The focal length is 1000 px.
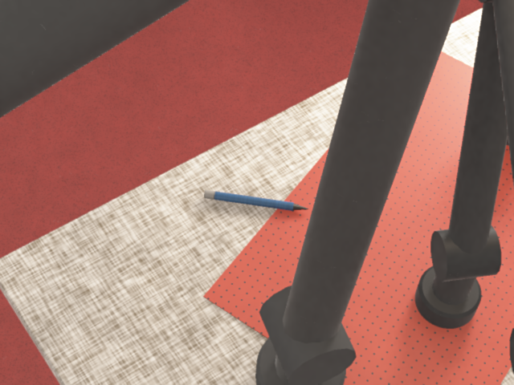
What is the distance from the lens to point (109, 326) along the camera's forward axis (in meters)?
1.21

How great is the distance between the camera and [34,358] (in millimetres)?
2196

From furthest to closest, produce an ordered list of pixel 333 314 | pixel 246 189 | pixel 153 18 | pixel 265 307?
pixel 246 189
pixel 265 307
pixel 333 314
pixel 153 18

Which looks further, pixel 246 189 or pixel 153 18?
pixel 246 189

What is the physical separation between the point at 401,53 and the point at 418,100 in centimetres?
6.1

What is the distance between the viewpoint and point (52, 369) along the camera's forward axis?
118.5 centimetres

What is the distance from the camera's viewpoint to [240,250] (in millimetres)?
1279

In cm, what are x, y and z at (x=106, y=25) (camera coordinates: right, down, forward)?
(-8.4, -9.4, 55.8)

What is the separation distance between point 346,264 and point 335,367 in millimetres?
202

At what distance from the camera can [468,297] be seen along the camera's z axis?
121.1cm

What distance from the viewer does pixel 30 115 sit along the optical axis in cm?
258.8

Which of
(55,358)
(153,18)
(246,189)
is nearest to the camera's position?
(153,18)

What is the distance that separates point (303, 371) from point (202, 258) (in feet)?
0.89

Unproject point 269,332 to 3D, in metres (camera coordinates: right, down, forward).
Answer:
(0.014, 0.152, 1.080)

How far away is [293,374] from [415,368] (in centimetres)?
21.0

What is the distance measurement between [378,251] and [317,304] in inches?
12.87

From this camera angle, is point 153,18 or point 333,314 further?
point 333,314

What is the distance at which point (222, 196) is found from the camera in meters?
1.31

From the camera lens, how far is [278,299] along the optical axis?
1072 mm

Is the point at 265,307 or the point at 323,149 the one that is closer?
the point at 265,307

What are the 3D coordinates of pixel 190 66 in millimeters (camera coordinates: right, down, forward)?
(-180, -344, 2707)

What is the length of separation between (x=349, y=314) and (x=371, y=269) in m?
0.07

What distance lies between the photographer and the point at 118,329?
1.21 metres
